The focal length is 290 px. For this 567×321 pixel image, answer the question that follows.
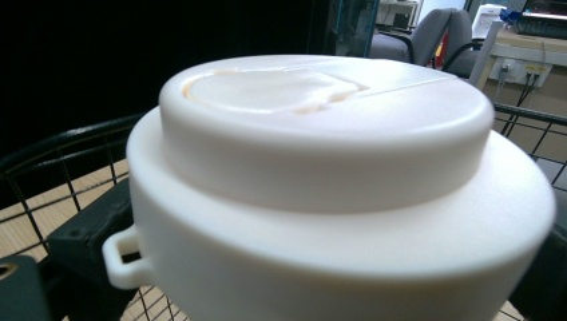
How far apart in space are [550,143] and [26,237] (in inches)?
61.56

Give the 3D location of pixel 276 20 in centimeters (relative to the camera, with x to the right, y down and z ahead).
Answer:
(-2.8, -56.6, 117.6)

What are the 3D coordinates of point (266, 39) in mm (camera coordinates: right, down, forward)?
(-68, -510, 1225)

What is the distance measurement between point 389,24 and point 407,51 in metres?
1.602

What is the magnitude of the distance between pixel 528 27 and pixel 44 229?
1.772 metres

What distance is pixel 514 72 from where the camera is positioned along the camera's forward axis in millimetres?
1113

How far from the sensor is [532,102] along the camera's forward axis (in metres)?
1.122

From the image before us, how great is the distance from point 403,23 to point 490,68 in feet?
11.548

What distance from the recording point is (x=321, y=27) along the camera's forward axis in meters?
1.174

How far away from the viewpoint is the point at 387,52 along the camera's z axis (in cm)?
296.7

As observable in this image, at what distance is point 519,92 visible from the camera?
44.39 inches

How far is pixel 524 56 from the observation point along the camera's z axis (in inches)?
42.50

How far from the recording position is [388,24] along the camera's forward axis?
13.959 ft

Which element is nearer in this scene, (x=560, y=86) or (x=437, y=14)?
(x=560, y=86)

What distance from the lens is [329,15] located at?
117.2cm
